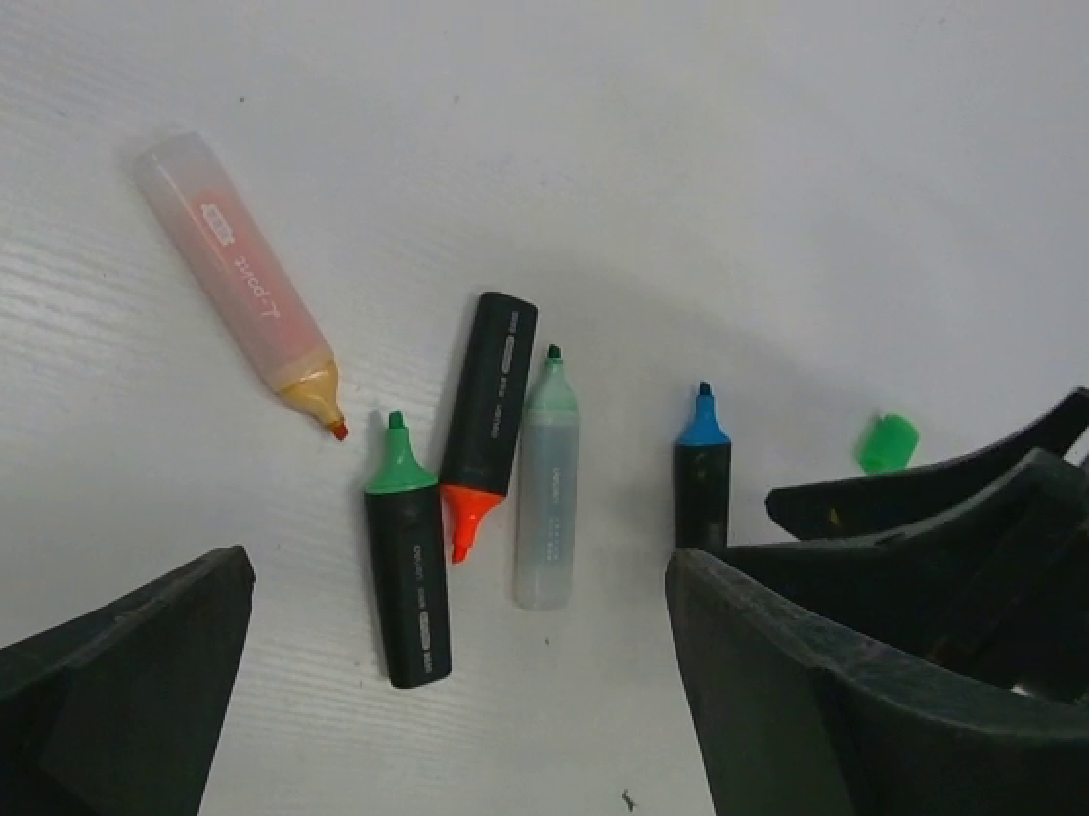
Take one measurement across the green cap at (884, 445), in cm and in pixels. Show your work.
Actual span ≈ 2.5 cm
Endpoints: (866, 436), (910, 458)
Apparent span = √((910 - 866)² + (458 - 436)²) = 49 px
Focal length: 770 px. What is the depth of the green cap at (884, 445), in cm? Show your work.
Distance = focal length · actual span / apparent span = 770 · 2.5 / 49 = 39.3 cm
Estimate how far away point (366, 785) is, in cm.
28.0
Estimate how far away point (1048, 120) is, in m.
0.461
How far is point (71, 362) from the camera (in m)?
0.222
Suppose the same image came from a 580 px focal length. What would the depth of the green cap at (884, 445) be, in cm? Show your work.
Distance = focal length · actual span / apparent span = 580 · 2.5 / 49 = 29.6 cm
